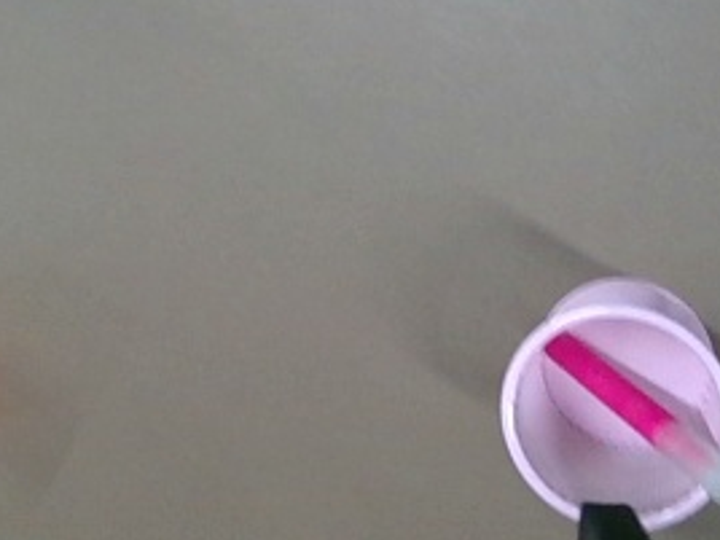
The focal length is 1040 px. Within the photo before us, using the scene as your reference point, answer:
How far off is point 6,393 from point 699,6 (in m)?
0.436

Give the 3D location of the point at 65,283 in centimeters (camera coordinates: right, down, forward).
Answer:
(-16.8, 0.7, 59.4)

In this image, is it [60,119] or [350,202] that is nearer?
[350,202]

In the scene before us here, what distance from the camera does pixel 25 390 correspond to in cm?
61.0

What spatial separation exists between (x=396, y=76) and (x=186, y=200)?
0.441 ft

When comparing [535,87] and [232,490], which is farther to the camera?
[232,490]

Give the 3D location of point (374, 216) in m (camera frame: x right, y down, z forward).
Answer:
(0.007, -0.028, 0.536)

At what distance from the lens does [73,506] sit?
61.0cm

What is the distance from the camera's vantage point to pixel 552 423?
496 mm

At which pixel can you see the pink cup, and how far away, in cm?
(535, 439), 46.2 cm

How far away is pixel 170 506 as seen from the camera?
0.592 metres

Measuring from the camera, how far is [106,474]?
0.602m

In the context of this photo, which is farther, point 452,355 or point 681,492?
point 452,355

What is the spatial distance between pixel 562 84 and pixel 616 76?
0.026 meters

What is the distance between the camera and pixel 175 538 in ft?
1.946

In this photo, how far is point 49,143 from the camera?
0.585 meters

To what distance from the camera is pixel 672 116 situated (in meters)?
0.488

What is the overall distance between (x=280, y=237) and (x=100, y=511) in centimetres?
19.5
